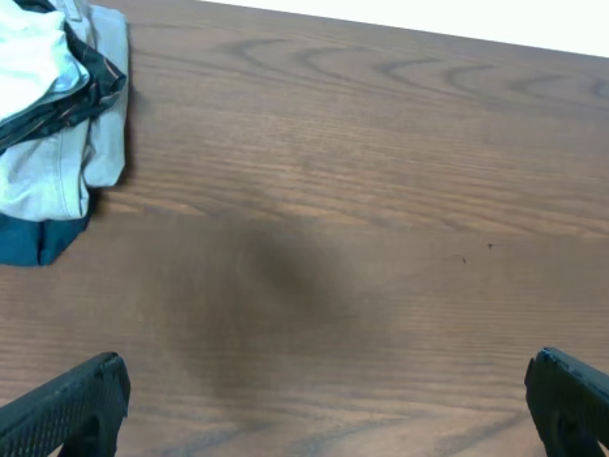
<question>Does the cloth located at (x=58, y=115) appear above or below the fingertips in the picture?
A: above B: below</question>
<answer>A</answer>
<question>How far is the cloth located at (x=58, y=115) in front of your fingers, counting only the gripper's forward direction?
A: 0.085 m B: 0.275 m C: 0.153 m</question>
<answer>B</answer>
